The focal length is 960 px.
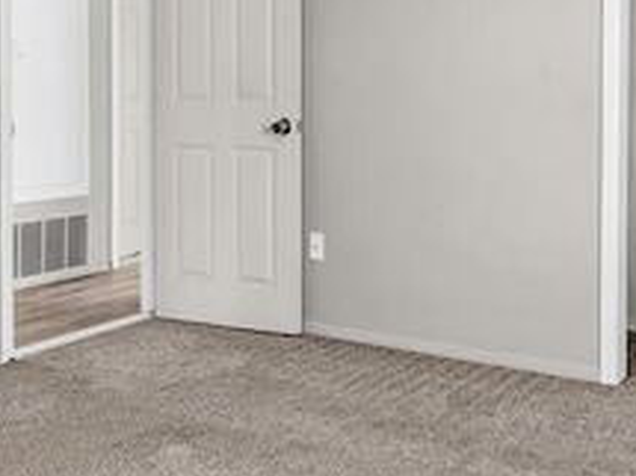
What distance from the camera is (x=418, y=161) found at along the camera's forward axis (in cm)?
392

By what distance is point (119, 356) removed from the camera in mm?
4027

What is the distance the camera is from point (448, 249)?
3885 millimetres

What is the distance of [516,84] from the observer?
362 centimetres

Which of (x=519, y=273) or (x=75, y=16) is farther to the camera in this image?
(x=75, y=16)

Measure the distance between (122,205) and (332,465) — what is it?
356 cm

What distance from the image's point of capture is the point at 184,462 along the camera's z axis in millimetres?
2873

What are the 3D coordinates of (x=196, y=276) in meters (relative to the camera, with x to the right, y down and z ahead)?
(-0.54, 0.16, 4.53)

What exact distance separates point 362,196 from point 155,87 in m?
1.19

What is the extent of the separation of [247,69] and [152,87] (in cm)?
56

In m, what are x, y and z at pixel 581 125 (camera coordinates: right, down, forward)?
(0.99, -0.42, 3.48)

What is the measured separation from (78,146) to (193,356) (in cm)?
223

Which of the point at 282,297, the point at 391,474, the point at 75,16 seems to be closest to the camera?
the point at 391,474

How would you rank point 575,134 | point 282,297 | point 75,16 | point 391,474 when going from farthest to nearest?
point 75,16
point 282,297
point 575,134
point 391,474

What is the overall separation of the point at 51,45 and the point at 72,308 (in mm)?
1591

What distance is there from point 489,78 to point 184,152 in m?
1.54

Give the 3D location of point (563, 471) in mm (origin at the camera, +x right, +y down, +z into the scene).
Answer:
(688, 642, 2701)

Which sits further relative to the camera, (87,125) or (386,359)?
(87,125)

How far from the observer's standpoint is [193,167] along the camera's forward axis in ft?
14.7

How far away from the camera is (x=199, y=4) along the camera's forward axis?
4363 millimetres

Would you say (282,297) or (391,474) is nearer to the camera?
(391,474)

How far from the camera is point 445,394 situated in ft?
11.3

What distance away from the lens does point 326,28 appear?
411cm
